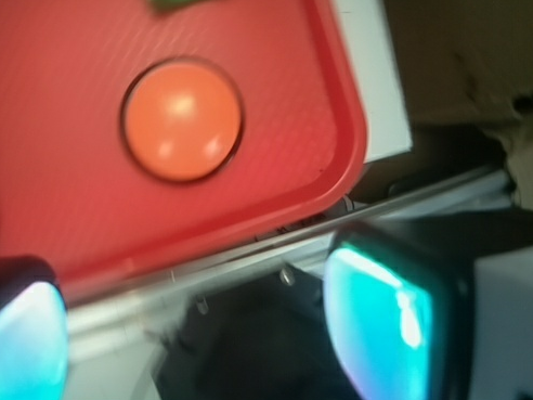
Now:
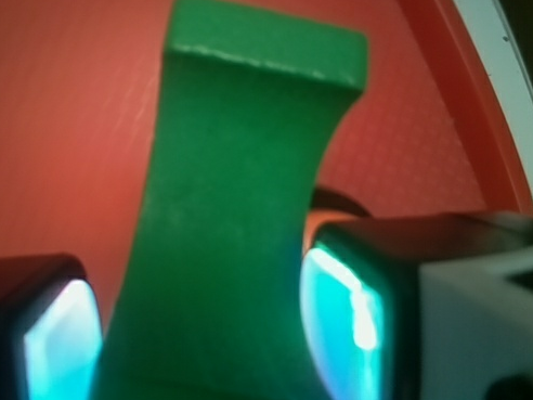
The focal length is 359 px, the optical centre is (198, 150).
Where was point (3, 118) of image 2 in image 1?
out of view
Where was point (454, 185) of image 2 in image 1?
[304, 86]
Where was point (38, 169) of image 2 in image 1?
[17, 35]
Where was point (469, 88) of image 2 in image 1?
[317, 14]
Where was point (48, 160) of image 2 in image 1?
[24, 30]
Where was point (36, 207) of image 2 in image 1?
[12, 60]
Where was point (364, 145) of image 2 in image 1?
[240, 47]
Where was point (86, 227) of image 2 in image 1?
[43, 77]
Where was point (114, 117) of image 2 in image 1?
[72, 6]
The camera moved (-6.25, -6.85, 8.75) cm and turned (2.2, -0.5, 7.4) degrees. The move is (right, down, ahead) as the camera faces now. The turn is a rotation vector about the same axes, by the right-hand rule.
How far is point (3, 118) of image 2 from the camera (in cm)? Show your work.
Same point in image 1: out of view, so can't triangulate
Estimated depth: about 18.1 cm
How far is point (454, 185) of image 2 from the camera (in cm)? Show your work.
Same point in image 1: (304, 86)
Lens distortion: too large to triangulate
Estimated depth: about 18.8 cm
